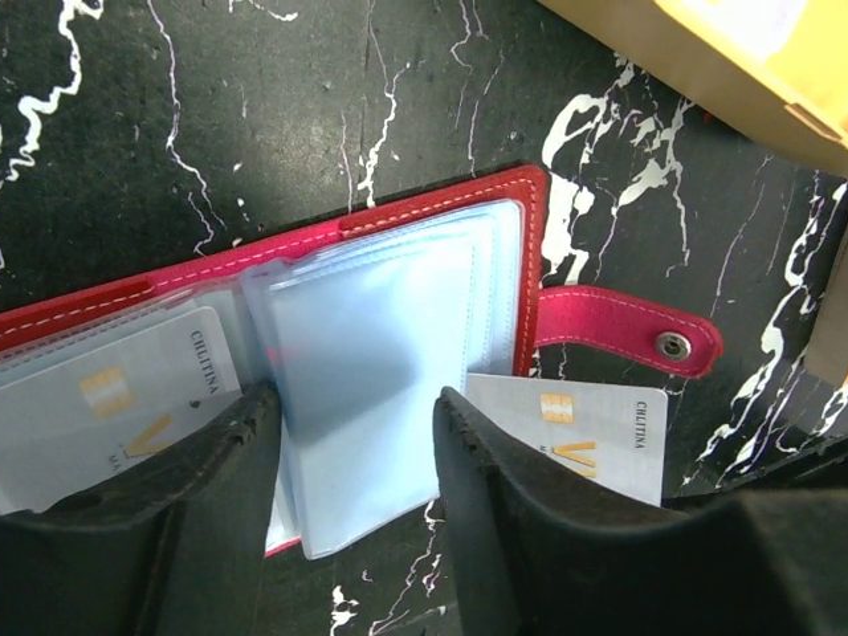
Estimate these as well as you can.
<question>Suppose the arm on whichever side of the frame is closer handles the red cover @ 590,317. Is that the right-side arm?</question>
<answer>yes</answer>
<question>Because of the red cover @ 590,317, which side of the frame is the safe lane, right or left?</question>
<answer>left</answer>
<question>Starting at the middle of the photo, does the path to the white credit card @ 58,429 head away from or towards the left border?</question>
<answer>towards</answer>
